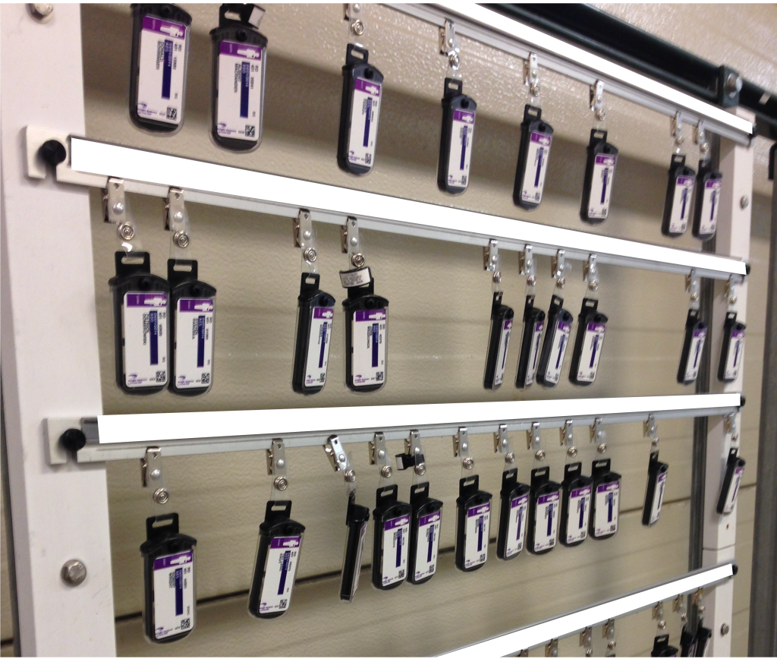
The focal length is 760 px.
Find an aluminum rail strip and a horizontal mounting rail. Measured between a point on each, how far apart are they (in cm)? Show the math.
Aluminum rail strip: at (358, 421), depth ~ 73.2 cm
Horizontal mounting rail: at (364, 209), depth ~ 72.6 cm
Gap in the image plane ~ 20.4 cm
Depth gap = 73.2 - 72.6 = 0.6 cm
Total distance = sqrt(gap in the image plane**2 + depth gap**2) = sqrt(20.4**2 + 0.6**2) = 20.4 cm
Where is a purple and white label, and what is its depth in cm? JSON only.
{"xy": [162, 70], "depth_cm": 61.0}
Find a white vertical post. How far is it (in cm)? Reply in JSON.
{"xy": [716, 431], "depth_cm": 112.4}
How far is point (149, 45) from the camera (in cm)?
60.4
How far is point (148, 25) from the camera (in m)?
0.602
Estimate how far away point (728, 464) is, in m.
1.113
